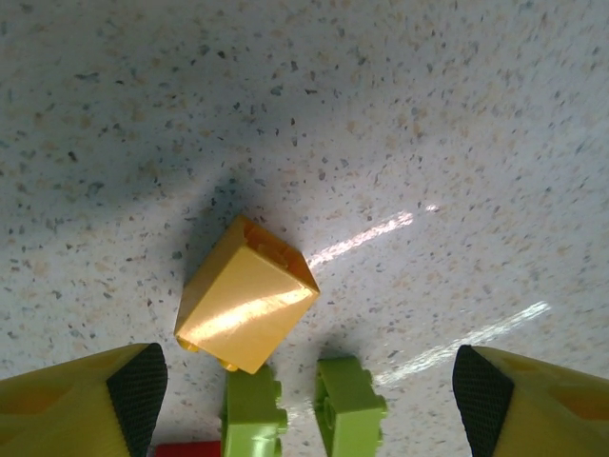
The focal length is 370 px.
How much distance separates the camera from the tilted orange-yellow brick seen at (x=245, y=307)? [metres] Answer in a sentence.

Seen from the camera, the tilted orange-yellow brick seen at (x=245, y=307) lies at a depth of 0.117 m.

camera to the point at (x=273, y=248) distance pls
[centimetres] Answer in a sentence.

The point at (x=273, y=248) lies at roughly 12.9 cm from the camera.

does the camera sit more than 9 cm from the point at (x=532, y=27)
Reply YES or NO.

YES

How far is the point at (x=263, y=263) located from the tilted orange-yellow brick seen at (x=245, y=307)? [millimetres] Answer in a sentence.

A string stretched from the point at (x=263, y=263) to the tilted orange-yellow brick seen at (x=245, y=307) would measure 16 mm.

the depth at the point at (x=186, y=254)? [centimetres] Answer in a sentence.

The depth of the point at (x=186, y=254) is 14.1 cm.

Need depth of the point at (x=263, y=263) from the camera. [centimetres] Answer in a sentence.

The range from the camera to the point at (x=263, y=263) is 11.4 cm.

